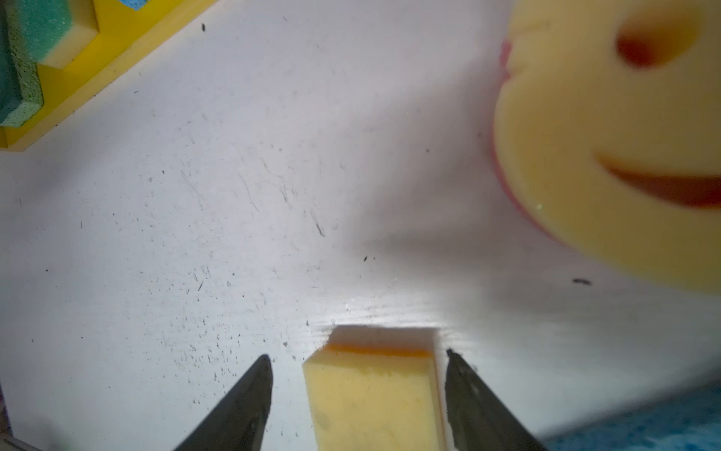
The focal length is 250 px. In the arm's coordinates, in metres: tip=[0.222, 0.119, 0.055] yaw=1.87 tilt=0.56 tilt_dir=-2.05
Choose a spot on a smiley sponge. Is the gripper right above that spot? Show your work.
Smiley sponge: at (607, 129)
Where the gripper would land: (395, 315)
Error right in the picture: about 0.070 m
Error up in the picture: about 0.077 m
Picture right, in the arm's axes = (cos(yaw), sin(yaw)) = (cos(1.87), sin(1.87)) = (-0.295, 0.956)
Picture up, in the arm's axes = (-sin(yaw), cos(yaw)) = (-0.956, -0.295)
Move = error right * picture right + error up * picture up = 0.070 * (-0.295, 0.956) + 0.077 * (-0.956, -0.295) = (-0.094, 0.044) m
Goal = tip + move = (0.222, 0.119) + (-0.094, 0.044) = (0.128, 0.163) m
Length of the move = sqrt((-0.094)^2 + 0.044^2) = 0.104 m
Lined up (within 0.02 m)? 0.104 >= 0.02, so no
